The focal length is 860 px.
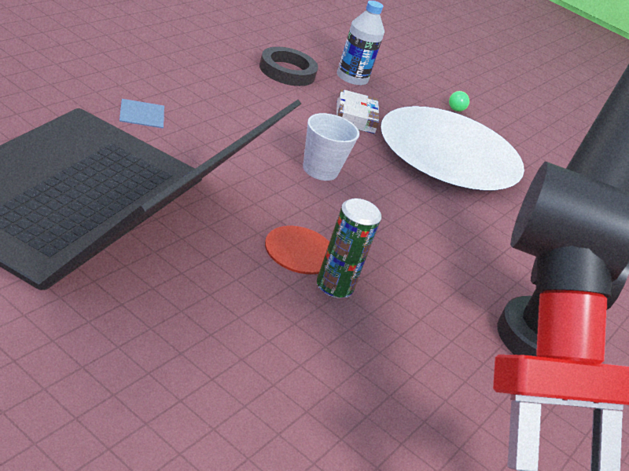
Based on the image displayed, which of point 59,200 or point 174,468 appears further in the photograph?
point 59,200

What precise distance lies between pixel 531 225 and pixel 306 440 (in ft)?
1.148

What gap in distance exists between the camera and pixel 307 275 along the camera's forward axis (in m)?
1.182

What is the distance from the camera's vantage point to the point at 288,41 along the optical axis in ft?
5.836

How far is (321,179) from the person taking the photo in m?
1.385

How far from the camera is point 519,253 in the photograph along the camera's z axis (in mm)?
1364

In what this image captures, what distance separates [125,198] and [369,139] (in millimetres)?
512

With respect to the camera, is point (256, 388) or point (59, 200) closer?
point (256, 388)

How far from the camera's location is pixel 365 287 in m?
1.194

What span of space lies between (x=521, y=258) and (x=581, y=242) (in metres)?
0.565

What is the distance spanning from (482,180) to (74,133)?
2.266ft

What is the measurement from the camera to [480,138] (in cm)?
162.5

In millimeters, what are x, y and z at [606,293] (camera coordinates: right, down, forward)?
(272, 54, 801)

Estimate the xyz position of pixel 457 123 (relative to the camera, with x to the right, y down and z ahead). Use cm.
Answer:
(27.2, -21.4, 164.2)

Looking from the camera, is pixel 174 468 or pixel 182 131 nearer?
pixel 174 468

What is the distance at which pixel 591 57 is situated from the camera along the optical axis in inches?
85.71

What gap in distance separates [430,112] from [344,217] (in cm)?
61.7

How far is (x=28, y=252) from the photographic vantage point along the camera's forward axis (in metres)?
1.057

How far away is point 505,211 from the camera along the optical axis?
145.7 cm

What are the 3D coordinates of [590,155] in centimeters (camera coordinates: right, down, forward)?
(27.0, -7.8, 84.3)

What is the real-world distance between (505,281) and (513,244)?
472 millimetres

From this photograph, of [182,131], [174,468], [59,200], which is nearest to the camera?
[174,468]

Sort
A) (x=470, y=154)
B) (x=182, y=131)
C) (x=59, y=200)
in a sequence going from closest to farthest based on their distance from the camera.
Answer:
(x=59, y=200)
(x=182, y=131)
(x=470, y=154)
